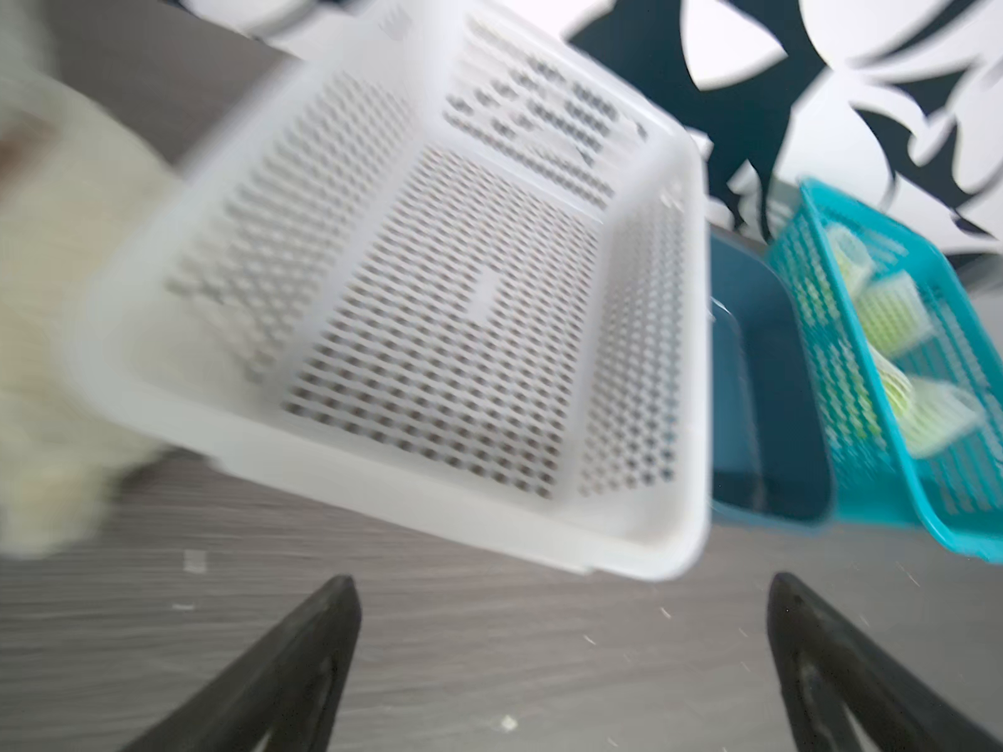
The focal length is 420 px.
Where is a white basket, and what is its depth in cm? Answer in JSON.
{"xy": [403, 314], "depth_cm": 29.9}
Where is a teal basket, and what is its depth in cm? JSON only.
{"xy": [988, 494], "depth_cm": 43.5}
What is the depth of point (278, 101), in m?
0.194
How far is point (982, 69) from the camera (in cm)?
42.7
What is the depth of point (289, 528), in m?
0.223
